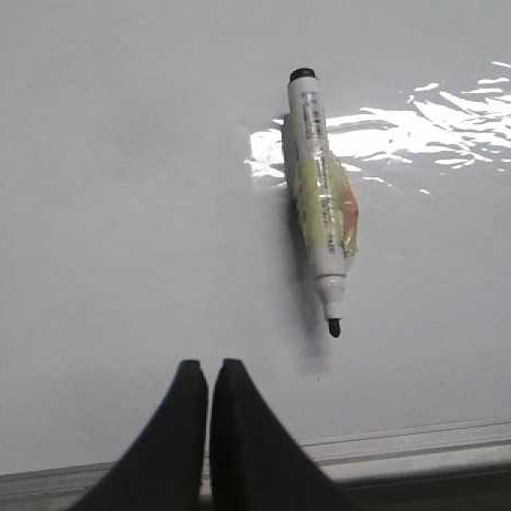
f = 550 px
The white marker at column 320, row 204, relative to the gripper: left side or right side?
It's right for the white marker at column 320, row 204.
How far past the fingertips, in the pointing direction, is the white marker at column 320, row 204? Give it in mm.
The white marker at column 320, row 204 is 135 mm ahead.
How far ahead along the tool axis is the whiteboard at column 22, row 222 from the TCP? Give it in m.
0.163 m or so.
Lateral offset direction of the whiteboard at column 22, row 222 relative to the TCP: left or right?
Pretty sure it's left.
